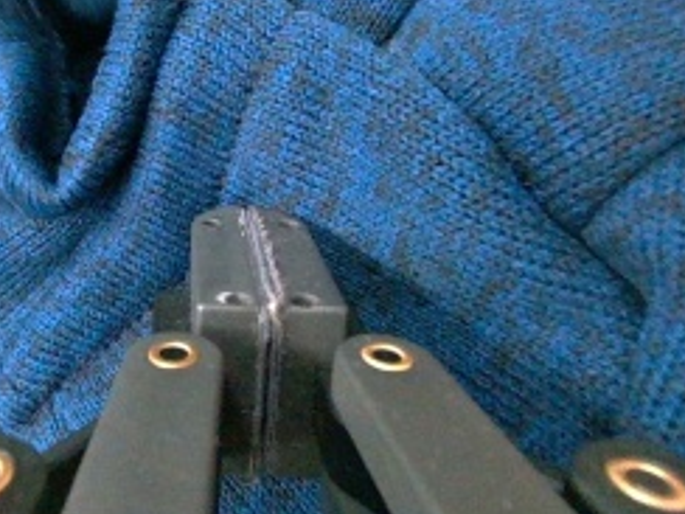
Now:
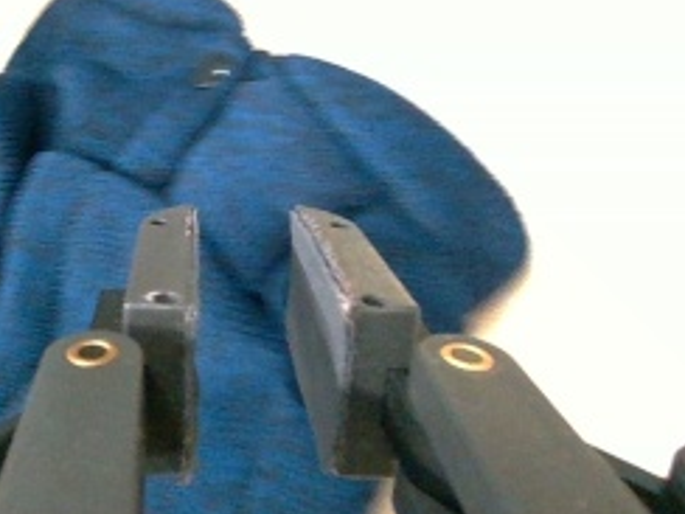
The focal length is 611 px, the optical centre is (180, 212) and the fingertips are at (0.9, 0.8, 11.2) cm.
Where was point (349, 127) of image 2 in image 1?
out of view
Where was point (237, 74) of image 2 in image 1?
out of view
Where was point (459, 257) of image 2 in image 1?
out of view
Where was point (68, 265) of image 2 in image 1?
[242, 151]
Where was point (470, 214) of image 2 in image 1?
out of view
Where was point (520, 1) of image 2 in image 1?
out of view
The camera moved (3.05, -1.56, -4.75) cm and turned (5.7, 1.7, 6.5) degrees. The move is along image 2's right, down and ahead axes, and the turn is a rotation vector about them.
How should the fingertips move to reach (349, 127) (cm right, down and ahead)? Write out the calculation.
Same point in image 1: out of view, so can't triangulate
Depth ≈ 12.9 cm
Right of the camera = (x - centre x) · depth / focal length = (349 - 180) · 12.9 / 611 = 3.6 cm
Down from the camera = (y - centre y) · depth / focal length = (127 - 212) · 12.9 / 611 = -1.8 cm
Offset = (right, down, depth) - fingertips = (3.6, -1.8, 12.9) - (0.9, 0.8, 11.2) = (2.7, -2.6, 1.7) cm
If I closed now, would that point be between the fingertips? no
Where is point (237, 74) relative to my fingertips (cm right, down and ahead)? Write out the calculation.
Same point in image 1: out of view, so can't triangulate
Depth ≈ 16.0 cm
Right of the camera = (x - centre x) · depth / focal length = (237 - 180) · 16.0 / 611 = 1.5 cm
Down from the camera = (y - centre y) · depth / focal length = (74 - 212) · 16.0 / 611 = -3.6 cm
Offset = (right, down, depth) - fingertips = (1.5, -3.6, 16.0) - (0.9, 0.8, 11.2) = (0.6, -4.4, 4.8) cm
If I closed now, would that point be between the fingertips? no
